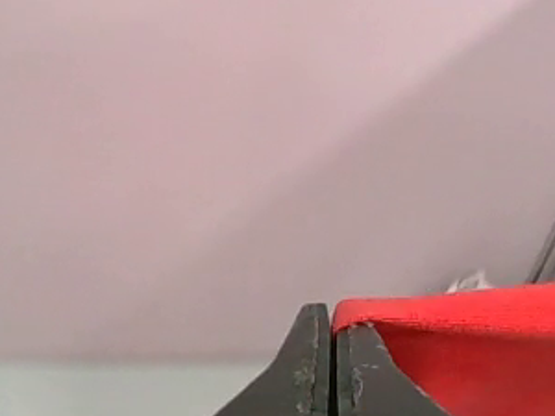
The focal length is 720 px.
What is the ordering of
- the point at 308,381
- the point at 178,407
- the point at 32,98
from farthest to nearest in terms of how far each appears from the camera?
the point at 178,407
the point at 32,98
the point at 308,381

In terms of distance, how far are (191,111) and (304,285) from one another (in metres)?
0.32

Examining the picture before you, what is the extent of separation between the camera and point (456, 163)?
1.02m

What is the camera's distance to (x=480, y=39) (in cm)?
92.5

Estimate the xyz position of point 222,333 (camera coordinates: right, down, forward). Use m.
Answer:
(-0.075, 0.176, 1.016)

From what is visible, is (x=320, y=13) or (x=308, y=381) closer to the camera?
(x=308, y=381)

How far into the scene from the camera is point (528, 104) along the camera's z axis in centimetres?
100.8

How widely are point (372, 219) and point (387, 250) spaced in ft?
0.23

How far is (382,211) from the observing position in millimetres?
1013

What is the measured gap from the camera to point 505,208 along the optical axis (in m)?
1.10

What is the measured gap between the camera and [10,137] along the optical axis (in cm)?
77.5

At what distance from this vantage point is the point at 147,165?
848 mm

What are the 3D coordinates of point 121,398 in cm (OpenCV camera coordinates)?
(-19.2, 23.7, 90.7)

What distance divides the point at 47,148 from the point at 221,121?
0.631 ft

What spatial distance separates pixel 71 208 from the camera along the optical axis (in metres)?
0.84

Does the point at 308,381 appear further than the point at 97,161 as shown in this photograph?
No

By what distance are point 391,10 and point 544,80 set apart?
0.932ft

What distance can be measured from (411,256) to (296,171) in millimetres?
261

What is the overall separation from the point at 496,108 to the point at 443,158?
10.2 centimetres

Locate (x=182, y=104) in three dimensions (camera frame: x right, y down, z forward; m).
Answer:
(-0.105, -0.115, 0.825)

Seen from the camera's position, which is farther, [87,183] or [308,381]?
[87,183]

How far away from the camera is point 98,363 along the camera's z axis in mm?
953

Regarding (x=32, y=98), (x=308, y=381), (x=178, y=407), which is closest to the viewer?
(x=308, y=381)
